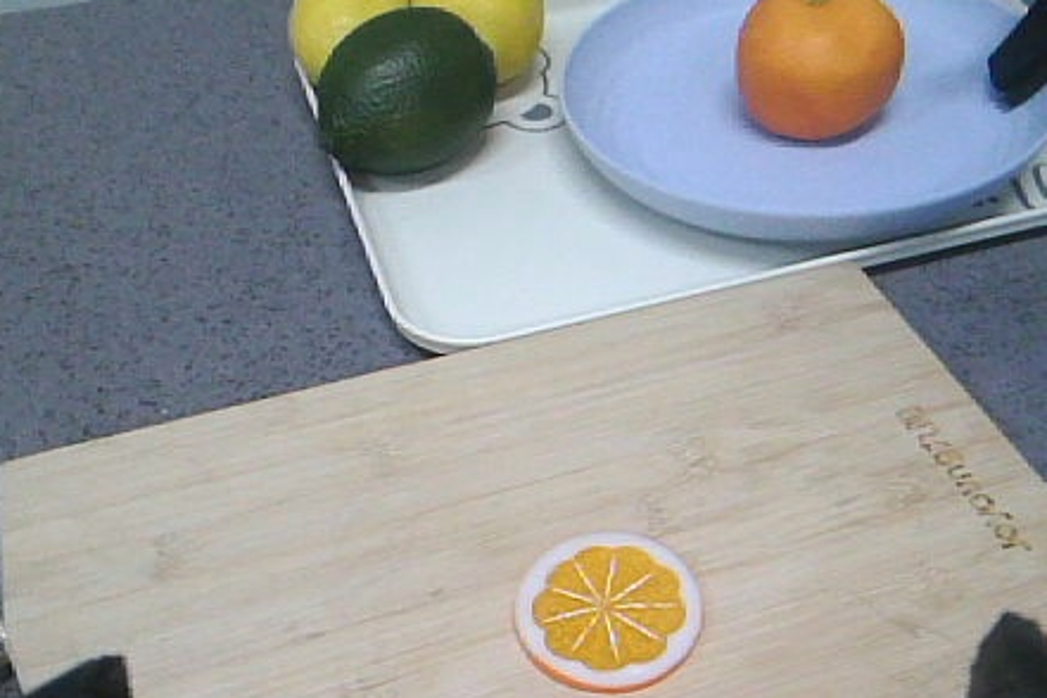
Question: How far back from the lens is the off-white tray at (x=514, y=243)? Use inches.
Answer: ~19.7 inches

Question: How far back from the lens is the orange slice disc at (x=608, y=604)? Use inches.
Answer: ~13.9 inches

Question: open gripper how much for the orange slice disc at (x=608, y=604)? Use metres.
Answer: ~0.056 metres

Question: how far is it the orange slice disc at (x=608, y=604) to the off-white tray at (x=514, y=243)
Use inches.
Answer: ~8.2 inches

